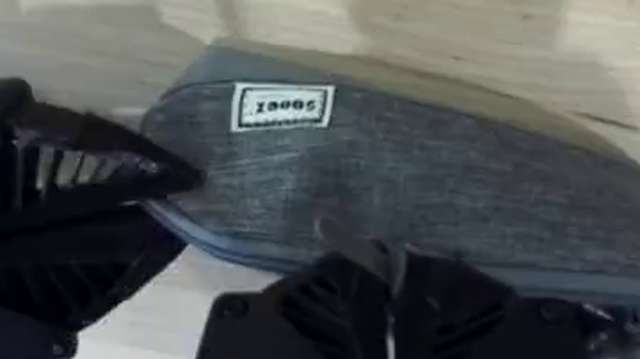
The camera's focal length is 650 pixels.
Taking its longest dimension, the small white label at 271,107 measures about 4 cm.
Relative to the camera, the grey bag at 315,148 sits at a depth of 23 cm.
